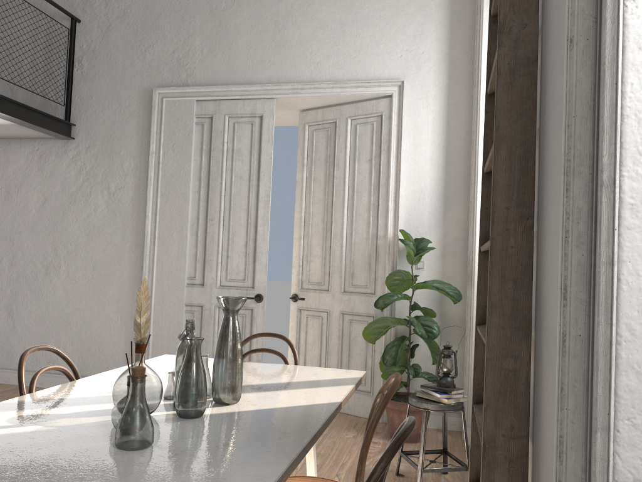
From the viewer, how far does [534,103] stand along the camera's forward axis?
135 centimetres

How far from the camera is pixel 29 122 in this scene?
193 inches

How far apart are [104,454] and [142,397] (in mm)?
164

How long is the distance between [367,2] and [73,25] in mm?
2888

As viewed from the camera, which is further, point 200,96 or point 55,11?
point 55,11

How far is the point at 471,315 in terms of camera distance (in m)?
4.27

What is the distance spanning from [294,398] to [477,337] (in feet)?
2.45

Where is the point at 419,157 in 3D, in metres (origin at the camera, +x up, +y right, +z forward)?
(0.76, 0.85, 4.76)

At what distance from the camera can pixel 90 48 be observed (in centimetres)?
553

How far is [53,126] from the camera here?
5274 millimetres

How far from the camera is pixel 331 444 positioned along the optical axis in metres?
4.08

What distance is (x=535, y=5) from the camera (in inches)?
54.1

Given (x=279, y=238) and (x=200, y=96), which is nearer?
(x=200, y=96)

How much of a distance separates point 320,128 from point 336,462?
303cm

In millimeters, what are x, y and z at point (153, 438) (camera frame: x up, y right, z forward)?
(-524, -457, 1515)

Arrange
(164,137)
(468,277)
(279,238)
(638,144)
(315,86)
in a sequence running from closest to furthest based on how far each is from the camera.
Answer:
1. (638,144)
2. (468,277)
3. (315,86)
4. (164,137)
5. (279,238)

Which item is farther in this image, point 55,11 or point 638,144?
point 55,11

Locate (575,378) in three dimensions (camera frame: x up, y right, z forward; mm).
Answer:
(-188, 360, 788)

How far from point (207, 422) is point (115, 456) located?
1.24ft

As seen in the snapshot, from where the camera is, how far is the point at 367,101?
500cm

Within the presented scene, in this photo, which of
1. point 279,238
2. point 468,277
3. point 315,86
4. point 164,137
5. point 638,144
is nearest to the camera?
point 638,144

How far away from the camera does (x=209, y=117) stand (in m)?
5.24

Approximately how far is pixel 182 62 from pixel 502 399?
4.83 m
